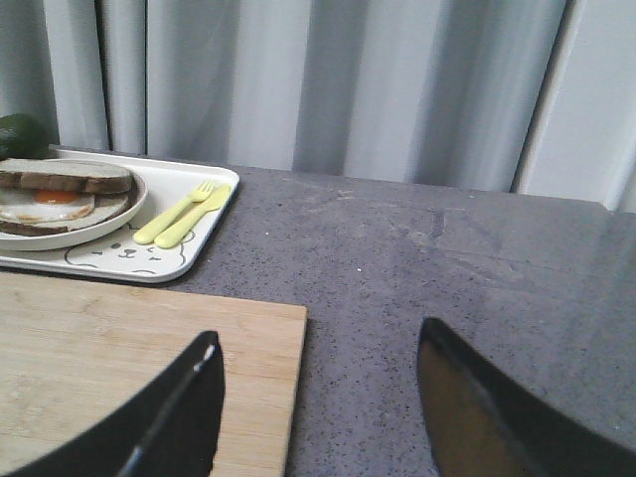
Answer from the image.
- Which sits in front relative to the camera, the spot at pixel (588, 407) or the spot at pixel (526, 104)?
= spot at pixel (588, 407)
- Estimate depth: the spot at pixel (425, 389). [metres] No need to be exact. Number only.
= 0.11
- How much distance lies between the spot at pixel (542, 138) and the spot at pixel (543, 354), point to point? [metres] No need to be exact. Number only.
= 0.37
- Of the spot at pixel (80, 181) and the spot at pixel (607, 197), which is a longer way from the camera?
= spot at pixel (607, 197)
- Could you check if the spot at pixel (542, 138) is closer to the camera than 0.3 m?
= Nope.
